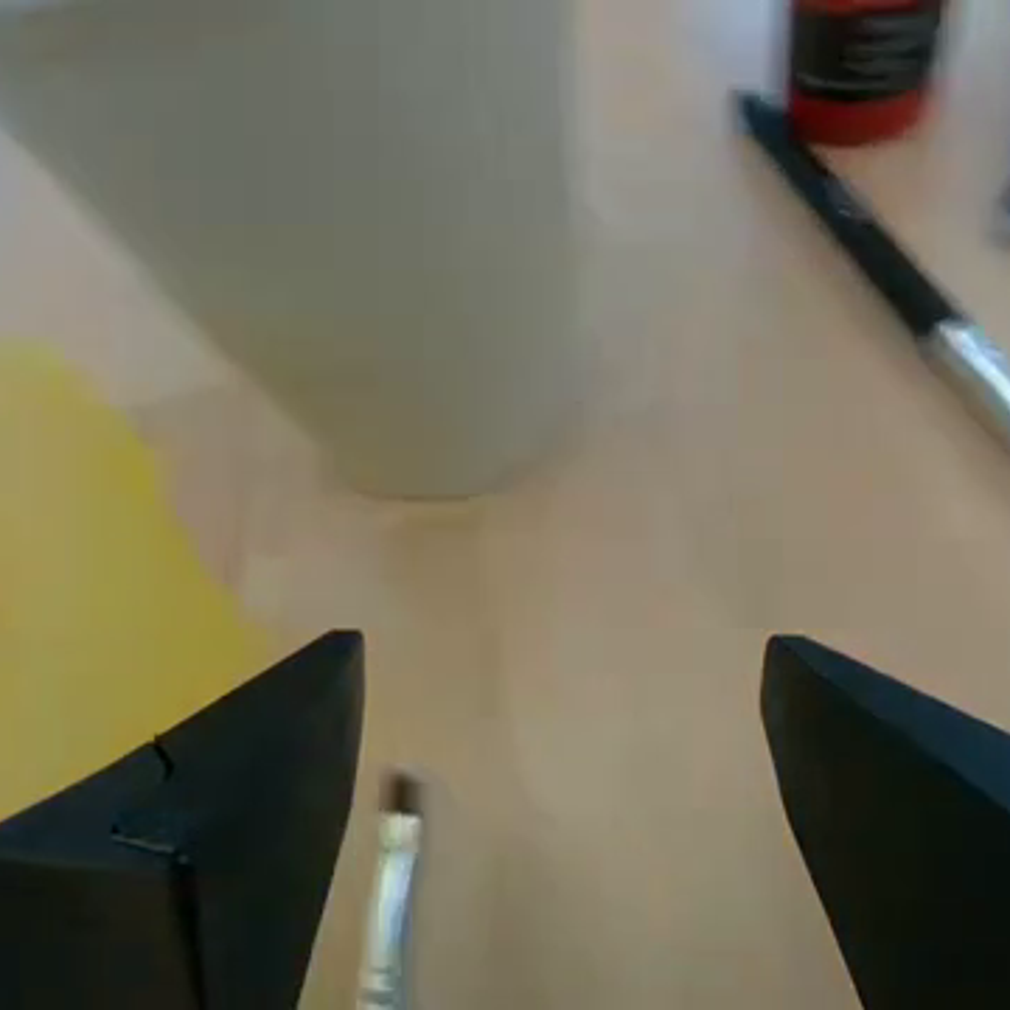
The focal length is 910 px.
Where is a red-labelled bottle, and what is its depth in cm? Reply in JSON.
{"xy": [865, 40], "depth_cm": 17.4}
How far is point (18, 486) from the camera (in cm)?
20.2
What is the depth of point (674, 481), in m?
0.164
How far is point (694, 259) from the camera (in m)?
0.190
